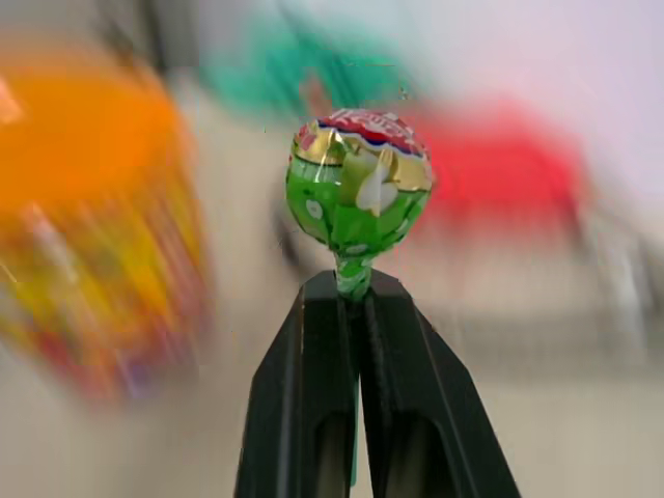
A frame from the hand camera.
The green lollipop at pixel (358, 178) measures 26mm across.
